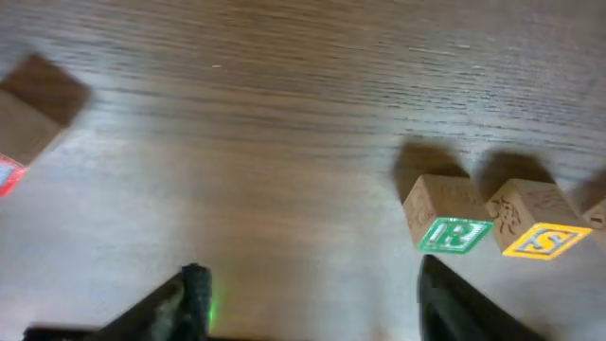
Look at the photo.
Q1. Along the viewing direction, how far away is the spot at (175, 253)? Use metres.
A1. ~0.231 metres

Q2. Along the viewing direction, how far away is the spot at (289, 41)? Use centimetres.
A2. ~12.0 centimetres

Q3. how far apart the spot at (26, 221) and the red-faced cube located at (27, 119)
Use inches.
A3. ~4.3 inches

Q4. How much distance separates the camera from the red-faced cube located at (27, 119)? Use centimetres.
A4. ~13.7 centimetres

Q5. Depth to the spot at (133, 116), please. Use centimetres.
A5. ~14.5 centimetres

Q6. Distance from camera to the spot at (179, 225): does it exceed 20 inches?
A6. No

